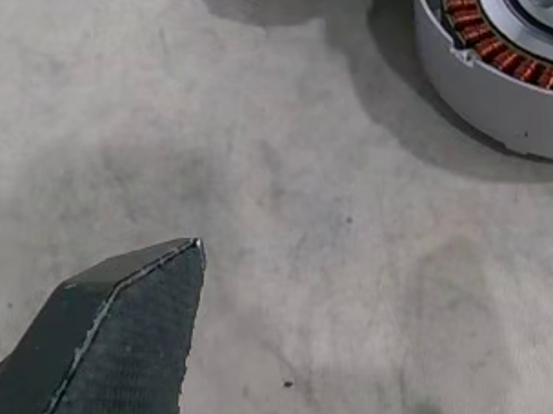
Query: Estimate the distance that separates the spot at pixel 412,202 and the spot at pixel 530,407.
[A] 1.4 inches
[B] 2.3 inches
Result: B
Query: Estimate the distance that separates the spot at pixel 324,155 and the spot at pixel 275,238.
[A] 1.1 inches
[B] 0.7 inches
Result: A
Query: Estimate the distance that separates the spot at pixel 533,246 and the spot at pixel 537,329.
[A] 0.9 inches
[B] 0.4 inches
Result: A
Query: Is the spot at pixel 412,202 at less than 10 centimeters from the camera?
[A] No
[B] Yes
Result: A
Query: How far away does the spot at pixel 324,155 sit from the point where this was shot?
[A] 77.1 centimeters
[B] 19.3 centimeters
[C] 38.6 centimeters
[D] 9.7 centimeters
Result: B
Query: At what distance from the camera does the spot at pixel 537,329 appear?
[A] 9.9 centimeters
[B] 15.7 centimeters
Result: B
